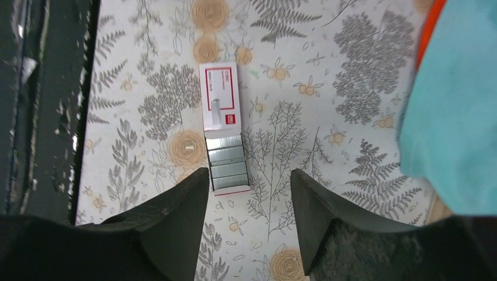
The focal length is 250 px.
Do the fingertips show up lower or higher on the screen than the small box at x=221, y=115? The fingertips are lower in the photo.
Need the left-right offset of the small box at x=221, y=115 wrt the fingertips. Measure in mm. I'd say 29 millimetres to the left.
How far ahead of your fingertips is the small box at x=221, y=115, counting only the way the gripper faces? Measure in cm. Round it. Approx. 11 centimetres.
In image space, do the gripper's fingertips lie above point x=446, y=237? Yes.
